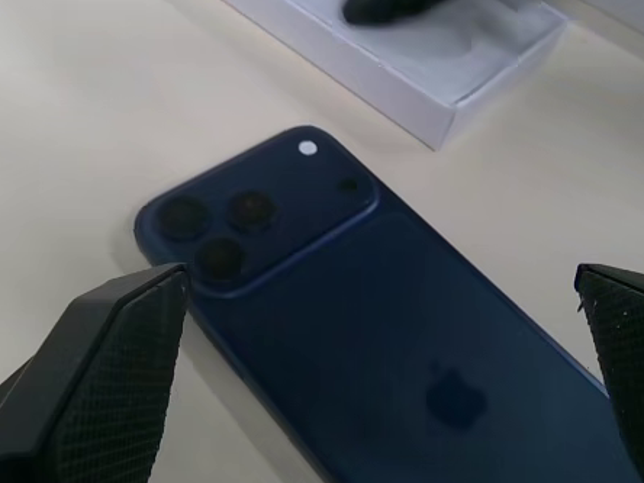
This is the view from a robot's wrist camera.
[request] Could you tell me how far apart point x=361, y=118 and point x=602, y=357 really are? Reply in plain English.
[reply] It comes to 13.7 centimetres.
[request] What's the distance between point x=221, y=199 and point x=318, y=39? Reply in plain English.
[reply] roughly 8.4 centimetres
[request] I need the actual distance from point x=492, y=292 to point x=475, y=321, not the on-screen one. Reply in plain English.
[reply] Just about 1.2 centimetres.
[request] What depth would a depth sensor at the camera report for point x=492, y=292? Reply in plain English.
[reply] Roughly 17.3 centimetres from the viewpoint.
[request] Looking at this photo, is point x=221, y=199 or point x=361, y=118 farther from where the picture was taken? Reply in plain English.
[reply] That would be point x=361, y=118.
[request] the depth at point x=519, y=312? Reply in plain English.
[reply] Approximately 17.0 centimetres.
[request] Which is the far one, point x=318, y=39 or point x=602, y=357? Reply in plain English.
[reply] That's point x=318, y=39.
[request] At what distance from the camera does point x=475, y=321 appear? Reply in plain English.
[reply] Maybe 16.7 centimetres.
